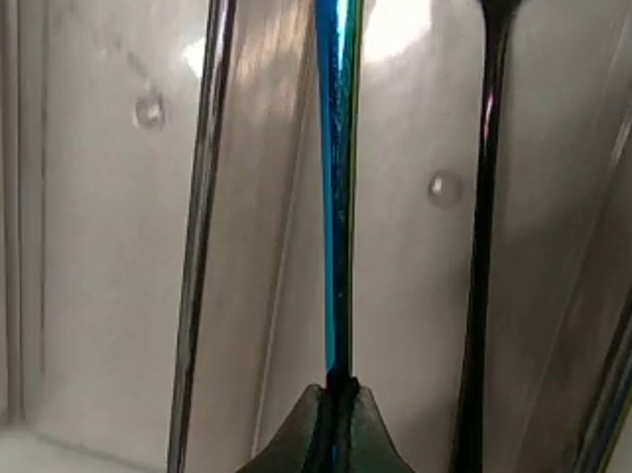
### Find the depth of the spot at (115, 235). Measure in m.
Approx. 0.219 m

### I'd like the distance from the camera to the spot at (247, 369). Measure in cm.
Approx. 22.2 cm

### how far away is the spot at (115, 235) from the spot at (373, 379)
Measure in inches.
Approx. 3.2 in

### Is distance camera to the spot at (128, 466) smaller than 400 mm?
Yes

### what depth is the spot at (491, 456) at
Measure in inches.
Approx. 8.3 in

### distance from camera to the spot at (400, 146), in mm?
Approx. 191 mm

